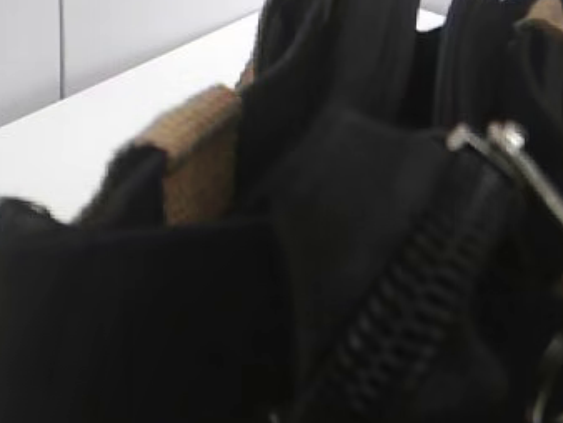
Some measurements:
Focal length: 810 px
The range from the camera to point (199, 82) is 0.638 m.
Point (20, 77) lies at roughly 0.579 m from the camera.
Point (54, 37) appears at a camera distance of 0.595 m.
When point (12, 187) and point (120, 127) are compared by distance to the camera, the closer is point (12, 187).
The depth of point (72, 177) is 0.508 m.
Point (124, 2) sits 0.652 m from the camera.
